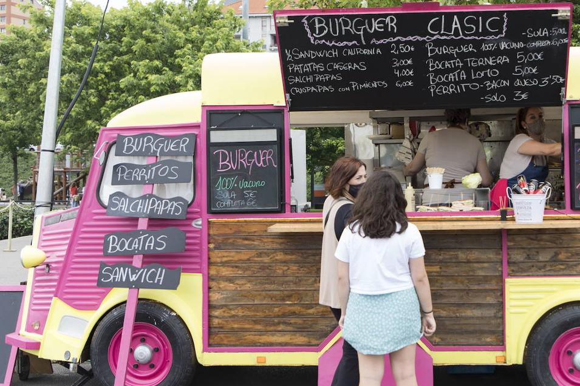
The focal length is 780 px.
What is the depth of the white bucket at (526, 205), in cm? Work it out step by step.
Endpoints: (510, 199), (546, 199)
Real span ≈ 25.3 cm
Apparent span = 546 − 510 = 36 px
Depth = focal length × real span / apparent span = 780 × 25.3 / 36 = 548.2 cm
